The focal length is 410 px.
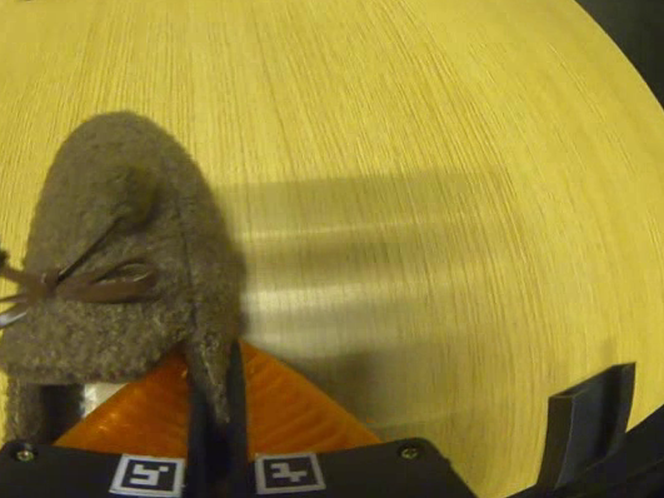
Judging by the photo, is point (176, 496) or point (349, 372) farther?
point (349, 372)

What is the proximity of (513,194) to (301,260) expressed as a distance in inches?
5.48

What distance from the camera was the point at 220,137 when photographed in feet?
0.749

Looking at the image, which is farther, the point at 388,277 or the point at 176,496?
the point at 388,277

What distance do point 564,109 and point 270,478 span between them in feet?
1.042

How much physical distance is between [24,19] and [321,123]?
311 millimetres

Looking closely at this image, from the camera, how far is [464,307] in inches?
8.51

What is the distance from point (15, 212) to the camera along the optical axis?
0.201 m

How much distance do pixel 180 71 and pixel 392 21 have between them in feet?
0.545

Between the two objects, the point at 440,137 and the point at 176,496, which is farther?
the point at 440,137

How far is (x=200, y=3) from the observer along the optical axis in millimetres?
257

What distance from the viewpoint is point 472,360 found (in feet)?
0.684

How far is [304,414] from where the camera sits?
0.349 feet

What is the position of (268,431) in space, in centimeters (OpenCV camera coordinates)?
(-1.3, 5.5, 9.7)

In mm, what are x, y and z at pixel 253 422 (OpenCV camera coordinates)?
(-18, 54, 100)

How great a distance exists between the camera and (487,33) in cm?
27.4

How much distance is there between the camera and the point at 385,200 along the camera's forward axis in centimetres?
22.7

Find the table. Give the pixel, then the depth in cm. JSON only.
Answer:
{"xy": [405, 98], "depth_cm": 24.8}
